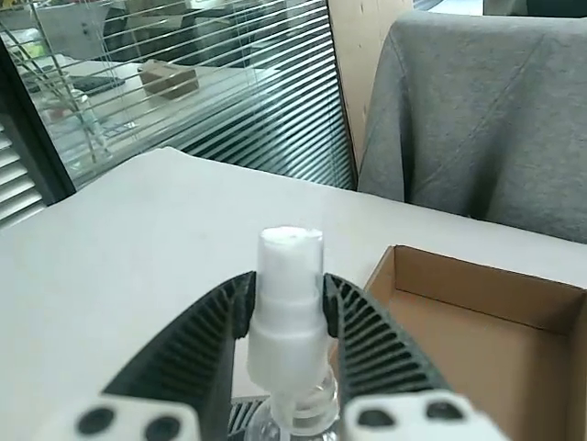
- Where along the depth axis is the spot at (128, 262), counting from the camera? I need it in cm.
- Roughly 53.0 cm.
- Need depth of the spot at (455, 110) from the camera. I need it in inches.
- I'd estimate 20.1 in.
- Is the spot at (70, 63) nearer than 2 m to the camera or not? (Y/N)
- Y
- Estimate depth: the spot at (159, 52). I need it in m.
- Around 0.891 m.
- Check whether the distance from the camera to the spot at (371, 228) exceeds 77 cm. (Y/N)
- N
